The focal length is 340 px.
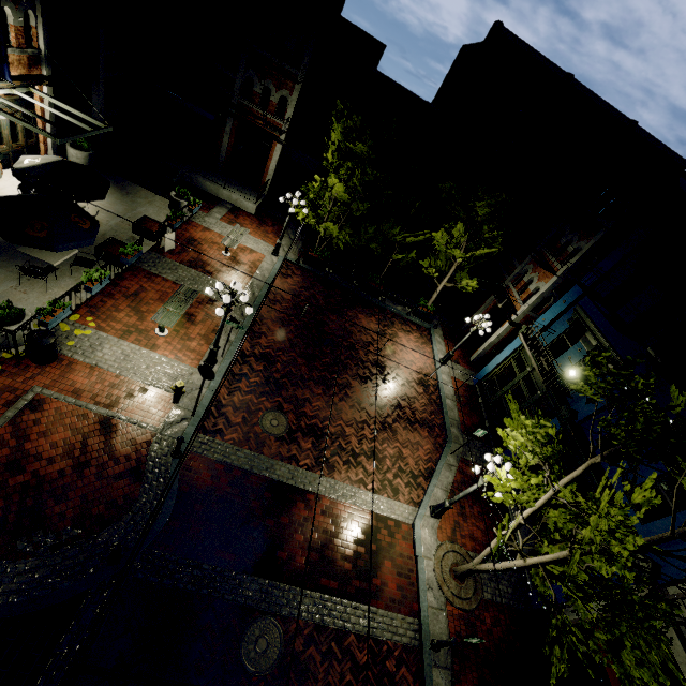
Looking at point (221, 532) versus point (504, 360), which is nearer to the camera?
point (221, 532)

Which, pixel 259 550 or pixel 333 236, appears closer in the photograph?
pixel 259 550

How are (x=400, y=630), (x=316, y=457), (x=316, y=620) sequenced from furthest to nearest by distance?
(x=316, y=457), (x=400, y=630), (x=316, y=620)

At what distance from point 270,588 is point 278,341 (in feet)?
28.5

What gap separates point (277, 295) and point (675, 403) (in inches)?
569

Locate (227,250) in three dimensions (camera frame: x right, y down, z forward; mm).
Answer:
(-5616, -4519, 16719)

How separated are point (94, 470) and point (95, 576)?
235cm

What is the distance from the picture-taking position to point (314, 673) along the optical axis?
778 centimetres

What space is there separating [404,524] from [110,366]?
10.5 meters

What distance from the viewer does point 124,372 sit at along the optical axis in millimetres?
10469

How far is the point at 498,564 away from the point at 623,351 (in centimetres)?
855

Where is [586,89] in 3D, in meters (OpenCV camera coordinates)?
(14.15, -14.71, 19.91)

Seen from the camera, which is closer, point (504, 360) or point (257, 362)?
point (257, 362)

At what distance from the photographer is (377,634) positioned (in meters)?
8.85

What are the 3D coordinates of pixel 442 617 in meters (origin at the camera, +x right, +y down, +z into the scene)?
(2.80, 7.77, 9.70)

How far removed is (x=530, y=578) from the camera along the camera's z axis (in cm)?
1182

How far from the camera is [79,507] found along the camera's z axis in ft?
26.0

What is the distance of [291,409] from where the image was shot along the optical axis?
40.8ft

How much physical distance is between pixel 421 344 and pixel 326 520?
1173 cm

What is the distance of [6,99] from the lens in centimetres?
1289

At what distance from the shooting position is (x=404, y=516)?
11531 mm

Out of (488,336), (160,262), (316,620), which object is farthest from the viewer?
(488,336)

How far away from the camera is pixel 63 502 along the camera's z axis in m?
7.84
